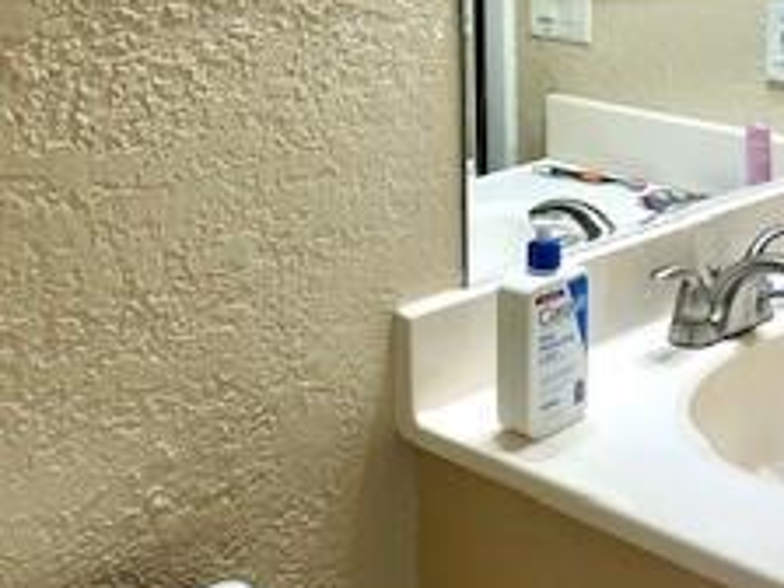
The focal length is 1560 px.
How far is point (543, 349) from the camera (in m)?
1.378
